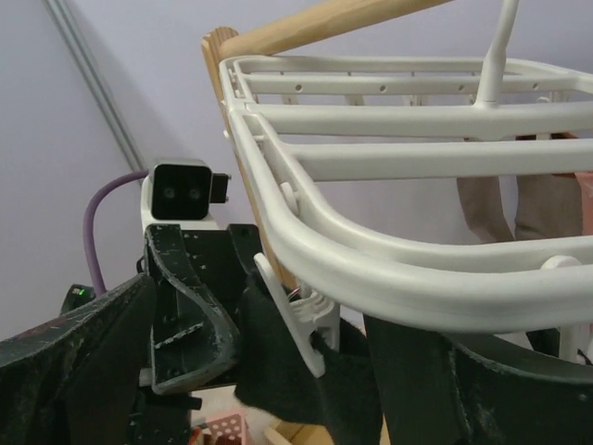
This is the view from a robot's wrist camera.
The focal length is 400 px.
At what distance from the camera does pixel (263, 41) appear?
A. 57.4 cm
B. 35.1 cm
B

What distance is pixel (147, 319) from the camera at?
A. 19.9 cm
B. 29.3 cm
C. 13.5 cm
C

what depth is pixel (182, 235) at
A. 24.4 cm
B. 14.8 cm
A

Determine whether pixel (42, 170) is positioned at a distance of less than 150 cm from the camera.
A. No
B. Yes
B

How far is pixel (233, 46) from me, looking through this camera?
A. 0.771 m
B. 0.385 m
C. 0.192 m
B

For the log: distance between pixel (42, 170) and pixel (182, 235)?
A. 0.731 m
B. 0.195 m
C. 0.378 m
A

